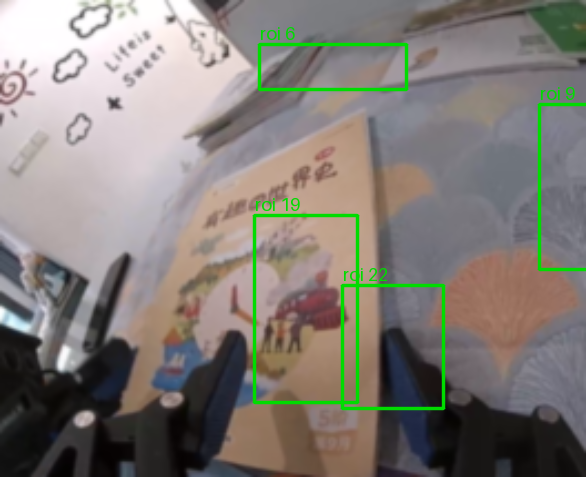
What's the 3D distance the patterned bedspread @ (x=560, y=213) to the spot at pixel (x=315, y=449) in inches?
5.1
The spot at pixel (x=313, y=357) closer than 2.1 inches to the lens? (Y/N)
N.
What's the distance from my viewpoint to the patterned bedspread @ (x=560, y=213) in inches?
3.4
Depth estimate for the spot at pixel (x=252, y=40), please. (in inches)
23.9
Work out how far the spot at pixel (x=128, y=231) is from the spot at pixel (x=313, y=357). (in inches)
62.5
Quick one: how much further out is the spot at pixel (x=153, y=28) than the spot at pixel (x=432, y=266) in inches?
56.9
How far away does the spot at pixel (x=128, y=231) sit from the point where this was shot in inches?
57.3
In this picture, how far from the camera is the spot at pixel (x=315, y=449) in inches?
3.8
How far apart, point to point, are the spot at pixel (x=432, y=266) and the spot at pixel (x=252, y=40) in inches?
27.3
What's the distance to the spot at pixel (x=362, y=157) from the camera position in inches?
7.1
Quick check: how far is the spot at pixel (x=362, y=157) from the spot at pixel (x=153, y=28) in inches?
84.8
